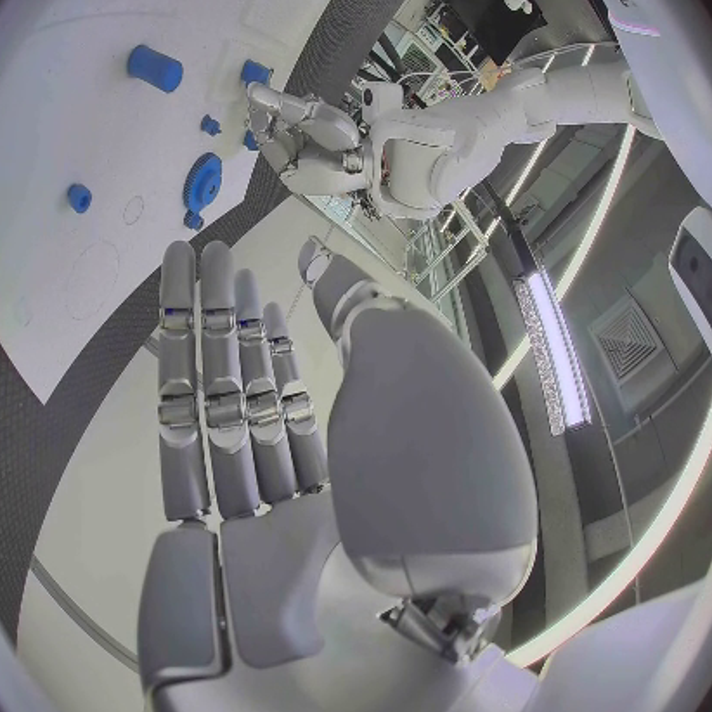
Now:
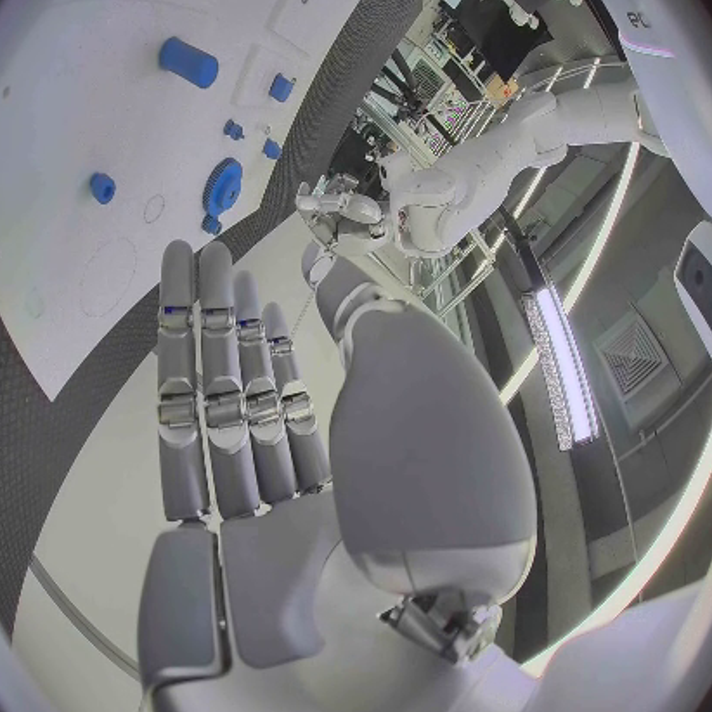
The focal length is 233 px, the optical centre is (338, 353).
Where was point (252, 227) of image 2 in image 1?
[237, 220]
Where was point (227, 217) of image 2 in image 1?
[210, 211]
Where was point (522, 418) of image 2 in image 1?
[517, 402]
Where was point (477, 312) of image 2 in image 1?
[471, 296]
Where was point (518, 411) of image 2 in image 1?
[513, 395]
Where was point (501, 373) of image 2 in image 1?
[495, 357]
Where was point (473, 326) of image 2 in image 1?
[468, 311]
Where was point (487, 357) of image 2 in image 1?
[482, 341]
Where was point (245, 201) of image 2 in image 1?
[227, 195]
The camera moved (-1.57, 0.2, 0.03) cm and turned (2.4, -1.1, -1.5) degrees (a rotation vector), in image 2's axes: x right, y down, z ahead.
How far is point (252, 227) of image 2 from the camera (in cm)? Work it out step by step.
Same point in image 1: (237, 220)
Lens distortion: too large to triangulate
Estimated depth ≈ 44.5 cm
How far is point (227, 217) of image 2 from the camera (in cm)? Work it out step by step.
Same point in image 1: (210, 211)
Lens distortion: too large to triangulate
Estimated depth ≈ 31.7 cm
